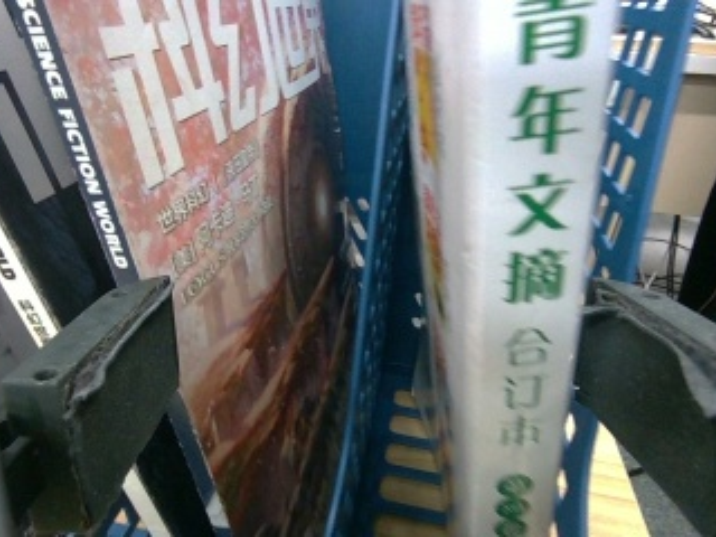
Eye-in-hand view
depth of the point at (86, 133) ... 8.2 centimetres.
the point at (502, 289) z-depth ... 7.8 centimetres.
viewer distance to the point at (674, 410) ... 7.1 centimetres.
estimated 3D distance, the point at (502, 289) to the point at (638, 30) ... 14.7 centimetres.
farther one between the point at (683, 130) and the point at (638, 30) ... The point at (683, 130).
